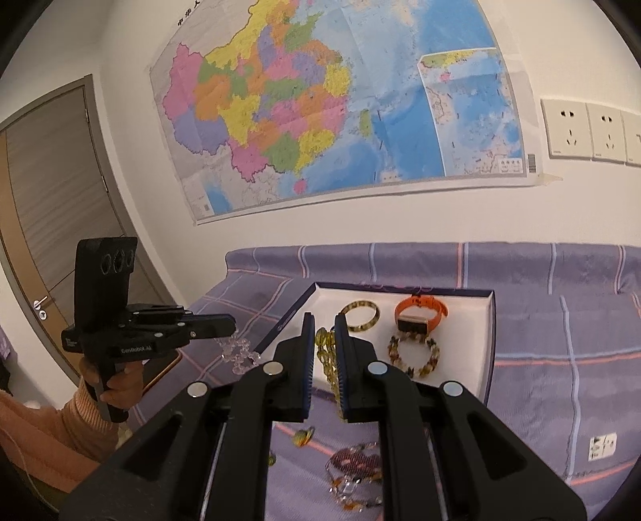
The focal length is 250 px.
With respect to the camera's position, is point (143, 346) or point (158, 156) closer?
point (143, 346)

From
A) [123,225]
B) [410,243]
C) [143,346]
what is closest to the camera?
[143,346]

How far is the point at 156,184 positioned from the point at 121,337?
98.5 cm

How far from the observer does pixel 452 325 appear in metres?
0.285

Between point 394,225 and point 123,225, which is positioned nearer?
point 394,225

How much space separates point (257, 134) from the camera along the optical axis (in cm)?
46.4

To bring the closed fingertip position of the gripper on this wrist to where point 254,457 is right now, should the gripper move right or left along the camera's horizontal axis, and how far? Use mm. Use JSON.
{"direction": "left", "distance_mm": 17}

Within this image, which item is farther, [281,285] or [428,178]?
[281,285]

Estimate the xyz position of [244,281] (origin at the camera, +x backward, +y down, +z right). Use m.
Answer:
(-0.589, 0.058, -0.196)

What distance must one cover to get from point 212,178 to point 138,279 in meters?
1.060

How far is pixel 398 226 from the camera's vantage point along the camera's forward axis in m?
0.424

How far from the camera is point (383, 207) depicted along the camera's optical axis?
0.418m

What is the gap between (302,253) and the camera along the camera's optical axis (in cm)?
55.1

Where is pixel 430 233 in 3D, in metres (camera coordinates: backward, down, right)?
(-0.396, -0.044, 0.187)

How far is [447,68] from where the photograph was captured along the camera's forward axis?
0.768ft

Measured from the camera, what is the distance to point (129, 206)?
1.131 meters

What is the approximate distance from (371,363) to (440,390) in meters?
0.027

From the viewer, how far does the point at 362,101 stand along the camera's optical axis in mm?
327

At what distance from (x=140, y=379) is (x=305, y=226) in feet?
1.429

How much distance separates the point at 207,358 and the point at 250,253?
0.350 meters

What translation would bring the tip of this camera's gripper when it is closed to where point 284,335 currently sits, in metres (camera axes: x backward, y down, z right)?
(-0.241, 0.084, -0.062)

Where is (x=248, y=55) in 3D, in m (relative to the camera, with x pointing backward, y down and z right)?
(-0.357, -0.412, -0.150)

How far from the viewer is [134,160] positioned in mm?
886

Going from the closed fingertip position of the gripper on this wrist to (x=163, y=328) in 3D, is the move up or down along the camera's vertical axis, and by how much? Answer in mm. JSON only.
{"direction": "down", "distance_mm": 22}

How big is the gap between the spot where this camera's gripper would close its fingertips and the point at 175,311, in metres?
0.180

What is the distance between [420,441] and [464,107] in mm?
378

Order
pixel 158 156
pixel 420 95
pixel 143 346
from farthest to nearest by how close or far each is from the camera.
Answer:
1. pixel 158 156
2. pixel 420 95
3. pixel 143 346
